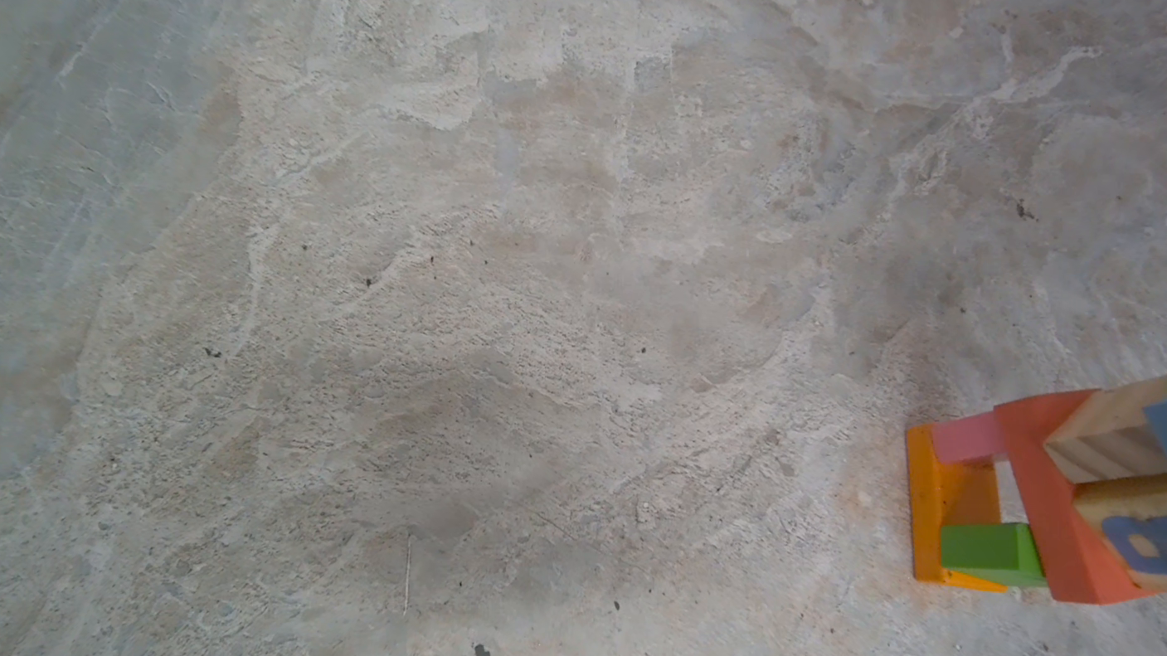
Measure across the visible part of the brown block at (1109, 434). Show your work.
Physical size ~ 2.7 cm
Endpoints: (1105, 391), (1115, 479)
Size in pixels = sqrt((1115 - 1105)**2 + (479 - 391)**2) = 89 px
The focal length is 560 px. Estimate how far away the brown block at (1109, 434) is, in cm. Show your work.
Distance from the camera = focal length * physical size / size in pixels = 560 * 2.7 / 89 = 17.0 cm
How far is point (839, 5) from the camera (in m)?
0.30
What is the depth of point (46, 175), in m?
0.20
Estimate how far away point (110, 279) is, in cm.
19.9
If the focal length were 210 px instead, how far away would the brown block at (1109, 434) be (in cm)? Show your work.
Distance from the camera = focal length * physical size / size in pixels = 210 * 2.7 / 89 = 6.4 cm
